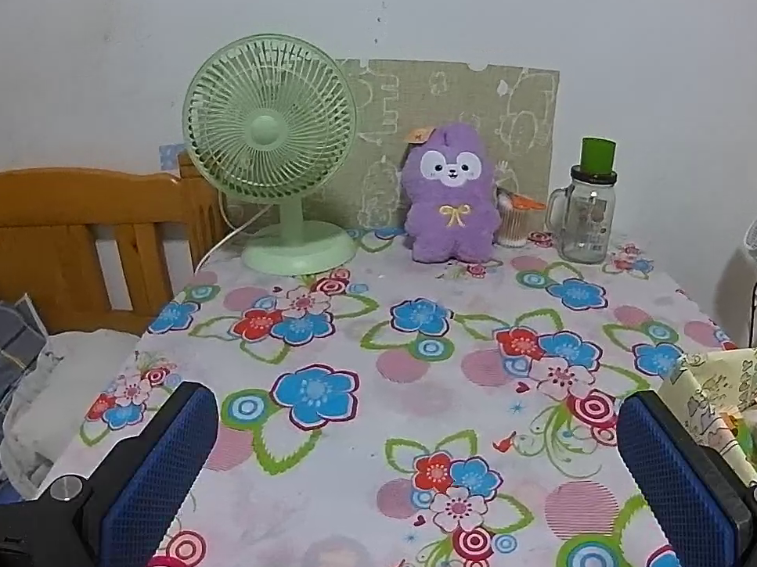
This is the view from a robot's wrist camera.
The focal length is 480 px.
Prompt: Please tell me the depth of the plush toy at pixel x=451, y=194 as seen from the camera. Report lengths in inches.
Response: Looks like 26.8 inches.

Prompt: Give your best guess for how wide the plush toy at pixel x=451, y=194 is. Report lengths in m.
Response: Approximately 0.140 meters.

